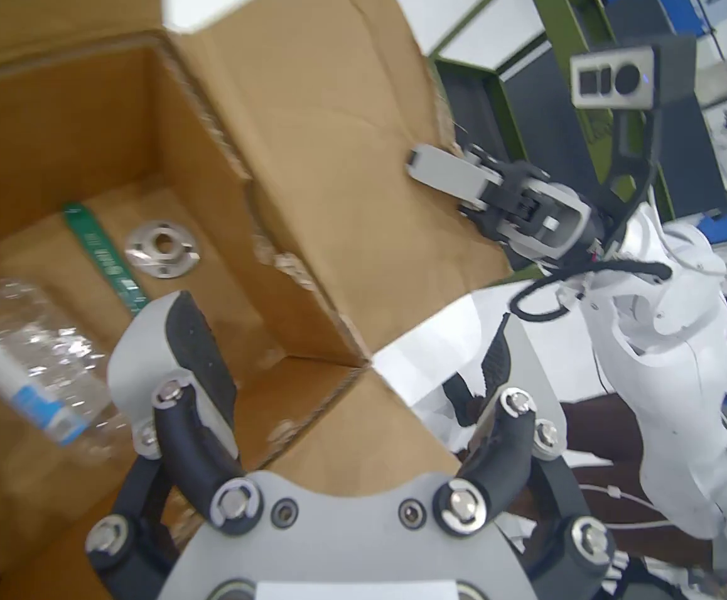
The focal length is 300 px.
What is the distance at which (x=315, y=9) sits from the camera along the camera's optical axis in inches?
7.10

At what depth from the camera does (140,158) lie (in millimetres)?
243

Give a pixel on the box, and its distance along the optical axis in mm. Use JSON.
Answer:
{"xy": [55, 124], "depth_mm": 165}

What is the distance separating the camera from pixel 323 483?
0.166 metres

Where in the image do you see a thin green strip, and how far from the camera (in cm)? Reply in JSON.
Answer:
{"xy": [108, 253], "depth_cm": 24.8}

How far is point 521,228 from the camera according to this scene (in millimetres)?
201

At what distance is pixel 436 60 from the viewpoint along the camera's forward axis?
80.8cm

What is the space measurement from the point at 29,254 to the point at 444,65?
1.021 metres

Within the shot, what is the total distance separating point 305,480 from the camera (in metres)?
0.161

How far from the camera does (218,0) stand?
33.2 centimetres

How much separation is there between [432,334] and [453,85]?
829 mm

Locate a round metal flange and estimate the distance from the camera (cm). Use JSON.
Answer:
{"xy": [162, 249], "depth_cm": 27.5}

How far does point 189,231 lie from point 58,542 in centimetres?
27.9

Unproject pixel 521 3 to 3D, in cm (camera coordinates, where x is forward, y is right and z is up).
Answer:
(223.4, 126.0, 235.6)

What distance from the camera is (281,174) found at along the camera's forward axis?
186 millimetres

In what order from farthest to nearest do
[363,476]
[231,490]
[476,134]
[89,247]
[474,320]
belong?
[476,134], [474,320], [89,247], [363,476], [231,490]

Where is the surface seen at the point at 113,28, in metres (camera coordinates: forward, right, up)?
(0.143, -0.136, 0.148)

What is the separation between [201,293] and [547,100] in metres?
1.285

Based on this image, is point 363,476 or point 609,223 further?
point 609,223

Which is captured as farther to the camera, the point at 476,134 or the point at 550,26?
the point at 476,134

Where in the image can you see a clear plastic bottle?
(30, 369)
